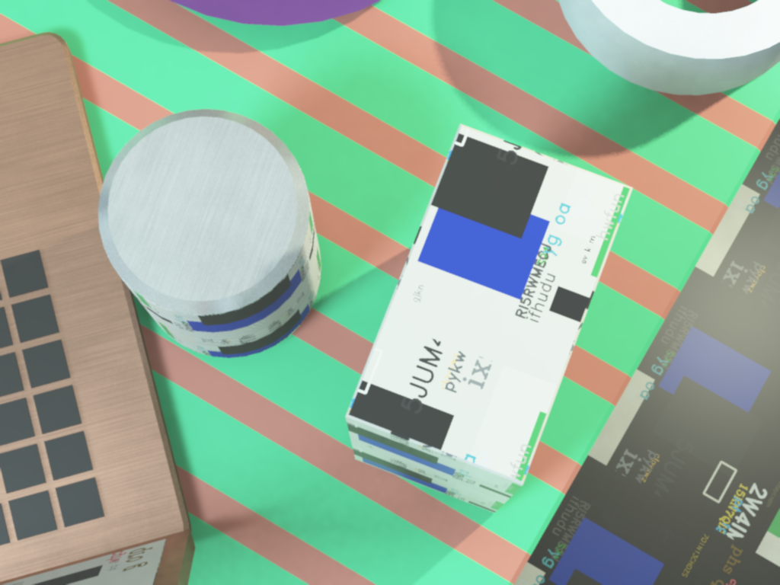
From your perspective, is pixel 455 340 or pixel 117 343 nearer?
pixel 455 340

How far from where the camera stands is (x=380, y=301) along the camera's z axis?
70.8 cm

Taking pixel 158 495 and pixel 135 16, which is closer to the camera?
pixel 158 495

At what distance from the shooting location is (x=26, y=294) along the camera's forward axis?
27.43 inches

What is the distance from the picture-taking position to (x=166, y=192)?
23.76 inches

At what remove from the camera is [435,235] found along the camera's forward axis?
0.557 m

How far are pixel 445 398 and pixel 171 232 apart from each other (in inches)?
4.75

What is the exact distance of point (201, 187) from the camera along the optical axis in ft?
1.981

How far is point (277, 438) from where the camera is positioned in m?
0.698

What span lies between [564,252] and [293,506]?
7.60 inches

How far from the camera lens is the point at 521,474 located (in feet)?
1.782

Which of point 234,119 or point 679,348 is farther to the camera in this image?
point 679,348

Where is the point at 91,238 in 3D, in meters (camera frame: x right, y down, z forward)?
(-0.121, -0.022, 0.701)

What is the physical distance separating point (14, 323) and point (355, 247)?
14.1 cm

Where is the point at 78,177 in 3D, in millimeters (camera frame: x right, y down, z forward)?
(-127, -47, 706)

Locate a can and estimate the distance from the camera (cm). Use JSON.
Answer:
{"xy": [212, 231], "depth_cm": 60.1}

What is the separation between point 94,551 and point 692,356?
0.789 m

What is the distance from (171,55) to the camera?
0.728 metres
